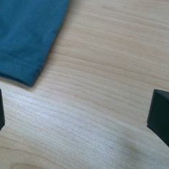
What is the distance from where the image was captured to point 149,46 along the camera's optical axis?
7.12 inches

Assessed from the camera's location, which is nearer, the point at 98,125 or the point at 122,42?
the point at 98,125

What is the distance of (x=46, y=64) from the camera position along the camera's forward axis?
165 mm

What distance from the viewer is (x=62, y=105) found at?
0.14 metres

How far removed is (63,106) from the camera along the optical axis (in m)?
0.14

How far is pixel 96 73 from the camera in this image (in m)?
0.16

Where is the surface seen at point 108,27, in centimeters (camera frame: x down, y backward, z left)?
(-7.2, -19.9, -3.0)

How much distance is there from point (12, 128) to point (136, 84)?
0.12 m

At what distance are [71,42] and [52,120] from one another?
98 millimetres

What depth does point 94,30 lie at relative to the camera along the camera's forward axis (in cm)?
19.5

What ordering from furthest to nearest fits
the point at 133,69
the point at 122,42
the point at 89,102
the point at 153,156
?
the point at 122,42
the point at 133,69
the point at 89,102
the point at 153,156

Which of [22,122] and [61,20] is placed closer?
[22,122]

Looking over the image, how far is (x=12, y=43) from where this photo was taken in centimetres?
16.3

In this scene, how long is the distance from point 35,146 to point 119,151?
0.217 feet

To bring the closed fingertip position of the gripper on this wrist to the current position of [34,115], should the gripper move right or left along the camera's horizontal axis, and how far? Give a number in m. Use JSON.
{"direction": "left", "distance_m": 0.038}

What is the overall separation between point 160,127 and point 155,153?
0.150 ft

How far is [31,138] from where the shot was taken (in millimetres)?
124

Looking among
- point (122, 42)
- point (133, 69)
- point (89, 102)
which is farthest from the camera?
point (122, 42)

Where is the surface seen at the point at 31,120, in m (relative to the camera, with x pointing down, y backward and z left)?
(0.033, -0.132, 0.048)

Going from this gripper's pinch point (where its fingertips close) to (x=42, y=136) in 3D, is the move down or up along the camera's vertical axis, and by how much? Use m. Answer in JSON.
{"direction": "down", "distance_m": 0.038}

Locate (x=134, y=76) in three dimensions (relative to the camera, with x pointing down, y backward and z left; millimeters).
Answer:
(-8, -159, -48)

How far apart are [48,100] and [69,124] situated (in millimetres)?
30

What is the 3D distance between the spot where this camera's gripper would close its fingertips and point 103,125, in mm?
42

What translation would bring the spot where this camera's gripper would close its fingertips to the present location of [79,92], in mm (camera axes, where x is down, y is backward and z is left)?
(1, -36, -3)

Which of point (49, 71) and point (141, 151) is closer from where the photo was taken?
point (141, 151)

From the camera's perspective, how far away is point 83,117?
135 mm

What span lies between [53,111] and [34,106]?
0.065 ft
